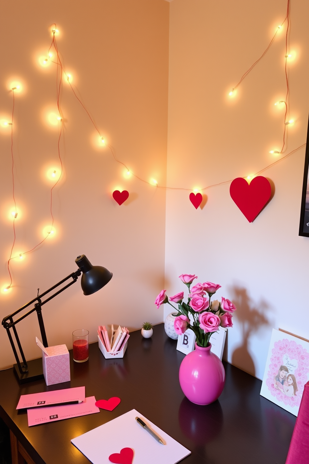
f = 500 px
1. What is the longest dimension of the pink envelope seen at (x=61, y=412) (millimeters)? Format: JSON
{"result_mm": 197}
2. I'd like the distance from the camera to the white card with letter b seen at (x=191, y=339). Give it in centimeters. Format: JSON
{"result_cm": 176.6}
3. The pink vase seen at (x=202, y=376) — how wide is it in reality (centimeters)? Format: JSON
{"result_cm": 13.5}
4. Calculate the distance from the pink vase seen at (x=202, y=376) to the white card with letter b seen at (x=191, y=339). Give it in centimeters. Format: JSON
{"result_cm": 30.7}
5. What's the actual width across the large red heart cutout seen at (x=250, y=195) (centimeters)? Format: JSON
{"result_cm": 14.3}
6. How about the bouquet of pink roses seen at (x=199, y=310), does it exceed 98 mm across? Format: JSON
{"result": true}
